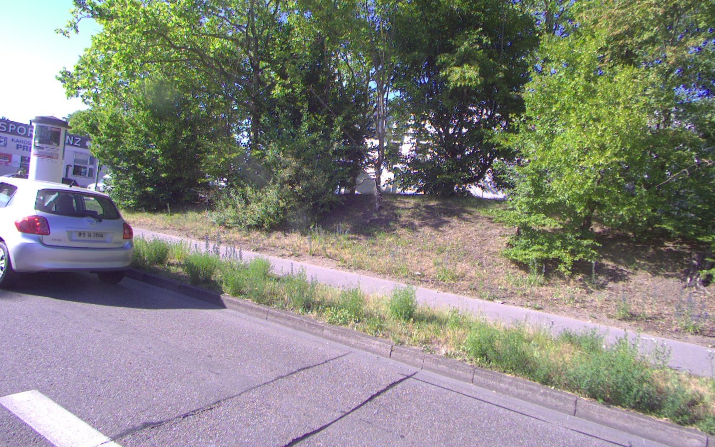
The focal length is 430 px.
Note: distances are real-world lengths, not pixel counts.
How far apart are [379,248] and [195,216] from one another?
7.84 meters

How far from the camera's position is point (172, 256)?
30.9ft

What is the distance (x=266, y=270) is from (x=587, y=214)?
265 inches

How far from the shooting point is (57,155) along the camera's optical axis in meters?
20.9

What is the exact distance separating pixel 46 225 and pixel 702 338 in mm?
10180

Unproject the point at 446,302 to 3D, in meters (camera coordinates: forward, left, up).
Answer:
(8.05, -1.66, -1.42)

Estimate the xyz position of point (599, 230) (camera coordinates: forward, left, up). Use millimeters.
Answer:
(11639, -6463, -170)

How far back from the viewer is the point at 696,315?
7.40 meters

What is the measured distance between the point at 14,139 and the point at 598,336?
5852 cm

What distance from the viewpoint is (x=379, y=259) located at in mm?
10903

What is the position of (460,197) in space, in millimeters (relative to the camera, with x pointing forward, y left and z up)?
(15161, -3608, 892)

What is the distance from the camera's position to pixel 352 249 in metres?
11.8

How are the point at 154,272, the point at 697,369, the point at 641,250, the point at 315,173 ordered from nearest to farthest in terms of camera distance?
1. the point at 697,369
2. the point at 154,272
3. the point at 641,250
4. the point at 315,173

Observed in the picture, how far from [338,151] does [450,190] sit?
13.8 ft

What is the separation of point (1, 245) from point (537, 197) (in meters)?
10.4

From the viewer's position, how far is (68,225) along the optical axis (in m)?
5.96

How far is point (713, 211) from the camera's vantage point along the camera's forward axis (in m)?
8.90

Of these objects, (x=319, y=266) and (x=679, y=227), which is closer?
(x=679, y=227)

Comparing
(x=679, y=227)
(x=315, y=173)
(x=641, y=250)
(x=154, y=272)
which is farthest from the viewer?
(x=315, y=173)

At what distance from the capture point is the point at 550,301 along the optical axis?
28.4 ft

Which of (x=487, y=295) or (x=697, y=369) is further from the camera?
(x=487, y=295)

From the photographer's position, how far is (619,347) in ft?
17.8

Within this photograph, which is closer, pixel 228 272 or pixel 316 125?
pixel 228 272
